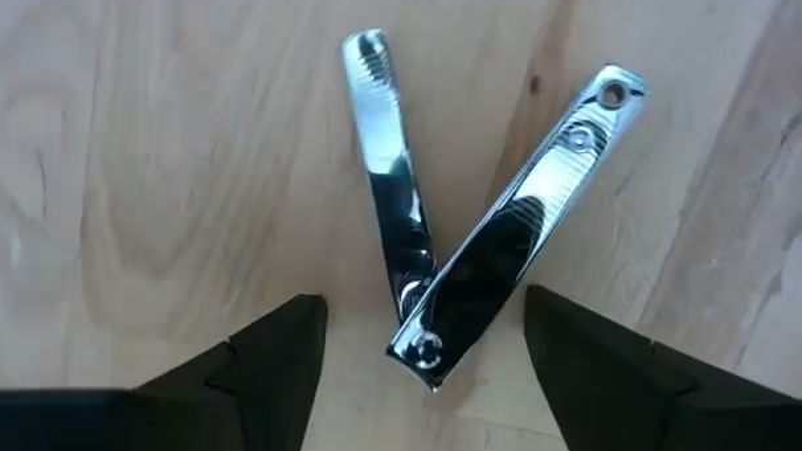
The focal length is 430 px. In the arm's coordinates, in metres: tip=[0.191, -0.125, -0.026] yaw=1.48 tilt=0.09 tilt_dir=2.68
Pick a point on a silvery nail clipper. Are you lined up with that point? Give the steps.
Silvery nail clipper: pixel (485, 236)
Going straight down, the gripper lands at: (421, 300)
Offset right in the image ≈ 0.012 m
Offset up in the image ≈ 0.021 m
Image right, in the arm's axes = (cos(yaw), sin(yaw)) = (cos(1.48), sin(1.48)) = (0.091, 0.996)
Image up, in the arm's axes = (-sin(yaw), cos(yaw)) = (-0.996, 0.091)
Move = offset right × image right + offset up × image up = 0.012 × (0.091, 0.996) + 0.021 × (-0.996, 0.091) = (-0.020, 0.014) m
Goal = tip + move = (0.191, -0.125) + (-0.020, 0.014) = (0.171, -0.111) m
Distance to move = √((-0.020)² + 0.014²) = 0.024 m
Lined up (within 0.02 m)? 0.024 ≥ 0.02, so no
